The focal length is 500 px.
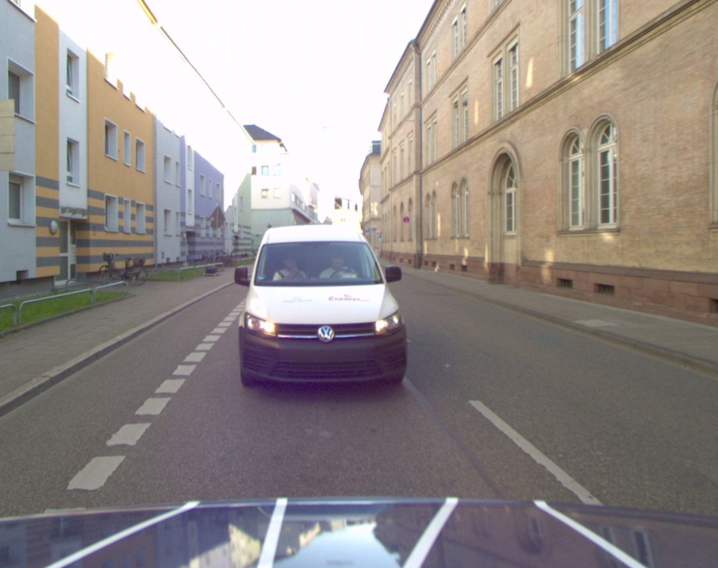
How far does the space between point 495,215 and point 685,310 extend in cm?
1023

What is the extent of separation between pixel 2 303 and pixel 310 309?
397 inches

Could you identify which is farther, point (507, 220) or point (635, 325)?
point (507, 220)

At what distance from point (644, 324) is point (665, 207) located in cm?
235

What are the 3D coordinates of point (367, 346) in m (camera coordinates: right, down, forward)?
(0.03, 0.59, 4.98)

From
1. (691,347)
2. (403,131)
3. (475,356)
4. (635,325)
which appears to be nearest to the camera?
(475,356)

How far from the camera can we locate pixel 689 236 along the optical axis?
409 inches

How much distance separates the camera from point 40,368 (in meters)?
6.12

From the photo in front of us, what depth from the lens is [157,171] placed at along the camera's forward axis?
22.5 metres

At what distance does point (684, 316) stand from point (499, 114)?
11.8 m

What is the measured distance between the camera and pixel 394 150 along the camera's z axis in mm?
40090

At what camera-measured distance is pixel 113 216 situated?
59.1ft

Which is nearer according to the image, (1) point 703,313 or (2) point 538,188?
(1) point 703,313

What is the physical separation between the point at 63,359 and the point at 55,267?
8.29m

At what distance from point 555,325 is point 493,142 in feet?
35.3

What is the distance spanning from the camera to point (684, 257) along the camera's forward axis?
10.5m

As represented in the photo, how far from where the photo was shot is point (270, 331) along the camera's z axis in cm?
484

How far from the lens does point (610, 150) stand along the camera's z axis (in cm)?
1289

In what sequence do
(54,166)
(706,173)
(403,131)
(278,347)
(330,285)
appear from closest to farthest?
1. (278,347)
2. (330,285)
3. (706,173)
4. (54,166)
5. (403,131)

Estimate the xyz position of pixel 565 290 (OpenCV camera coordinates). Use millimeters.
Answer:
(5525, 111, 15081)

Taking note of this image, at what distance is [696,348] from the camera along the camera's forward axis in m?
8.72

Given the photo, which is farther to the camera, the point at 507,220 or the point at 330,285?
the point at 507,220

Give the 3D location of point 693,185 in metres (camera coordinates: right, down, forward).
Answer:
(5.96, -1.85, 10.14)
